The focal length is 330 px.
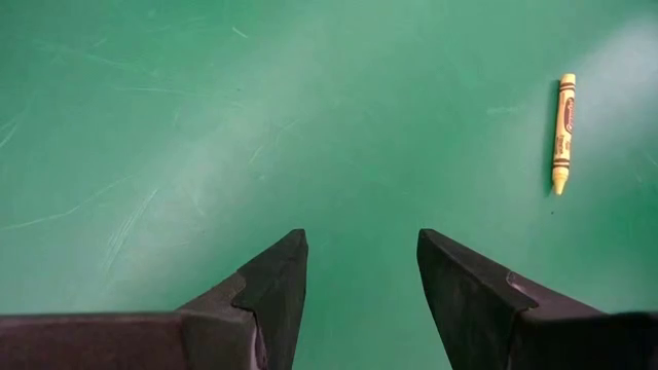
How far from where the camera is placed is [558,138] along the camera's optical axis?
215mm

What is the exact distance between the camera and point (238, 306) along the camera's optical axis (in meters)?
0.060

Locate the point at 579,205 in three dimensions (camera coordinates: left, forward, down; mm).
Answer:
(-165, 220, 12)

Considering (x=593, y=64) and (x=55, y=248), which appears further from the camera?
(x=593, y=64)

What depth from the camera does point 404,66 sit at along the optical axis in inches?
7.84

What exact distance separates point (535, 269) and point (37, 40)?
27.3 centimetres

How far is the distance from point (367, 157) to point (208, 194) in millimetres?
82

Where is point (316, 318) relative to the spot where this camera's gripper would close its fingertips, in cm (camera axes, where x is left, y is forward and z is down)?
(1.7, 4.0, 4.0)

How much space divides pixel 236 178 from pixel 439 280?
101 mm

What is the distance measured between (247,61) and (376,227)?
0.350ft

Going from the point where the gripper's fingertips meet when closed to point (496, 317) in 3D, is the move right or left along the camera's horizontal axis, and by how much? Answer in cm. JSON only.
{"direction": "right", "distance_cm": 2.2}

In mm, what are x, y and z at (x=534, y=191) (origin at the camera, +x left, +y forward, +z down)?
(-129, 210, 3)

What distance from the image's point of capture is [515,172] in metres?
0.209

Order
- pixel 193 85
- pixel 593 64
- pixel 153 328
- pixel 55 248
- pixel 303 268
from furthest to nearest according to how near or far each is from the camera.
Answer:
1. pixel 593 64
2. pixel 193 85
3. pixel 55 248
4. pixel 303 268
5. pixel 153 328

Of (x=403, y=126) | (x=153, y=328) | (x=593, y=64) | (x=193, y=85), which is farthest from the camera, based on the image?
(x=593, y=64)

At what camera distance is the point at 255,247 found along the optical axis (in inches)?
5.86

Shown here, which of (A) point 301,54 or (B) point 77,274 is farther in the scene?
(A) point 301,54

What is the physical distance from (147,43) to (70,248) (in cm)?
9.4

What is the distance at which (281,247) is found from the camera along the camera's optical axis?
3.64 inches

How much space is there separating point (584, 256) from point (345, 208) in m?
0.164

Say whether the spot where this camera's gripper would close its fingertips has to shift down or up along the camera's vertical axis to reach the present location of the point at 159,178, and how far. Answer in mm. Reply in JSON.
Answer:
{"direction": "up", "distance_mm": 23}

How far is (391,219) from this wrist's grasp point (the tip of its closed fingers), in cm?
6.7

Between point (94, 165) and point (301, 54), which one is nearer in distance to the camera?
point (94, 165)

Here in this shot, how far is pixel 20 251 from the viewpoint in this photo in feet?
0.395

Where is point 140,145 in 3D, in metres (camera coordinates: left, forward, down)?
(0.082, 0.142, -0.018)

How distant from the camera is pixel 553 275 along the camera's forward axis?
19.9 cm

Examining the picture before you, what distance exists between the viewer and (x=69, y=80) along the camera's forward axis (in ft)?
0.451
